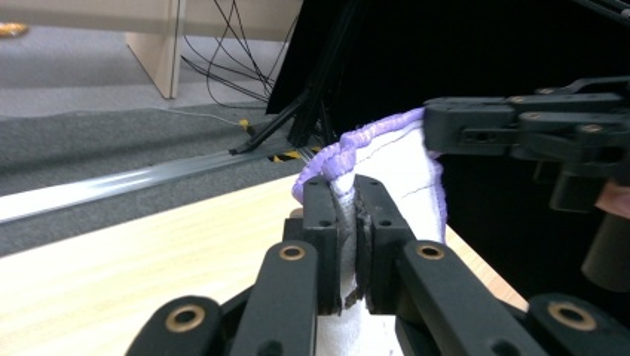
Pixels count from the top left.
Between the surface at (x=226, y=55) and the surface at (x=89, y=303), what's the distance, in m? Approx. 1.814 m.
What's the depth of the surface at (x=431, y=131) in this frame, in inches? Approx. 6.4 in.
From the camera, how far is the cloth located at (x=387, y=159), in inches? Approx. 5.7 in.
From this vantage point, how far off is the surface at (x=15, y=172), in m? Approx. 1.005 m.
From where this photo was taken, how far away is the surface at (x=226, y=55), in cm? Approx. 187.6 cm.
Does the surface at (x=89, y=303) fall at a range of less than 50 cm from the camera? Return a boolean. True
